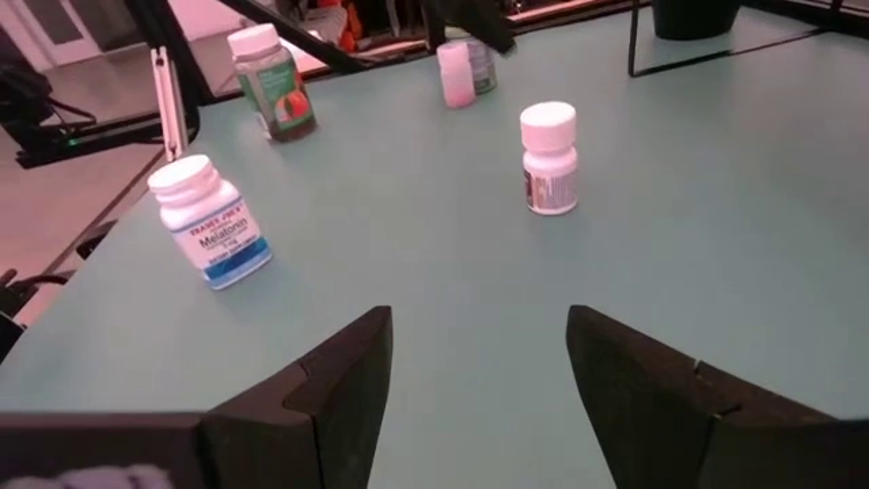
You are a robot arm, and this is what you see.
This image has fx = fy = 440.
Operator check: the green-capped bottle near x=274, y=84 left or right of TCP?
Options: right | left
left
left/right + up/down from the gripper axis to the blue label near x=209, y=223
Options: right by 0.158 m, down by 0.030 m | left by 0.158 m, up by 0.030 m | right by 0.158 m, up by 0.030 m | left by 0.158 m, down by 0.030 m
left by 0.158 m, down by 0.030 m
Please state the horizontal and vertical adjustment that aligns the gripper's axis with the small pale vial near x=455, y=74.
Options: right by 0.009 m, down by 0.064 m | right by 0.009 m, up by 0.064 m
right by 0.009 m, up by 0.064 m
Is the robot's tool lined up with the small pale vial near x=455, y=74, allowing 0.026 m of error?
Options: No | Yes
No
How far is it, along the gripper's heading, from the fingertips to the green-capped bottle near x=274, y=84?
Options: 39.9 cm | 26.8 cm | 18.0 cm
39.9 cm
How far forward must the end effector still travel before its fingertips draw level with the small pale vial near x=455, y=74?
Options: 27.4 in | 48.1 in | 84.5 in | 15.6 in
15.6 in
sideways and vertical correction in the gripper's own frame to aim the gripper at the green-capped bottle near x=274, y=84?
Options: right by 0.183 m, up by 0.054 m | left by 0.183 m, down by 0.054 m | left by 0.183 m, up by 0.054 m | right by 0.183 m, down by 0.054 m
left by 0.183 m, up by 0.054 m
